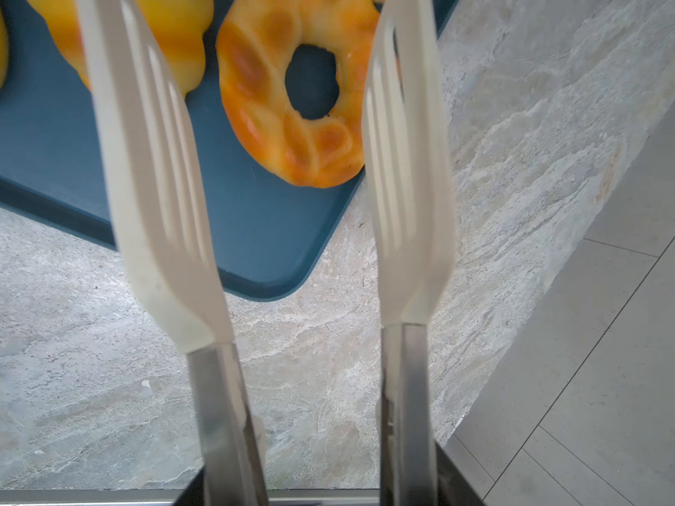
<question>So how far away from us is pixel [90, 424] in this picture?</question>
<answer>About 190 millimetres</answer>
<question>Depth estimate for pixel [221, 155], please.</question>
<answer>About 175 millimetres</answer>
<question>Okay, pixel [71, 219] versus pixel [649, 347]: which one's closer to the camera?</question>
<answer>Pixel [71, 219]</answer>
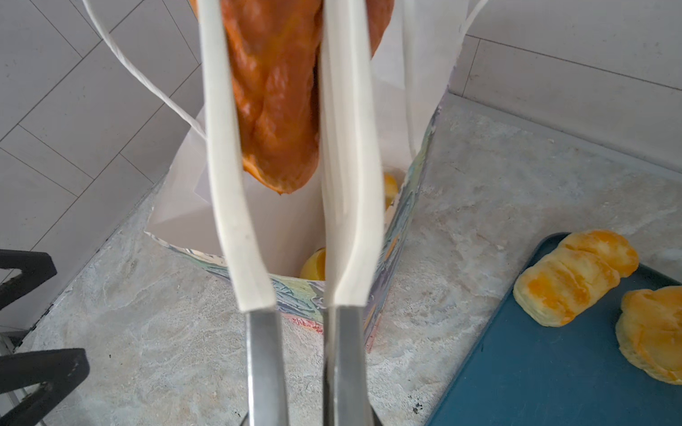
<question>So how far away from us is pixel [593, 53] in this picture?</question>
<answer>About 404 millimetres</answer>
<question>Depth estimate for pixel [17, 128], please.</question>
<answer>About 377 millimetres</answer>
<question>Okay, pixel [558, 402] versus pixel [237, 285]: which one's closer to the camera?</question>
<answer>Pixel [237, 285]</answer>
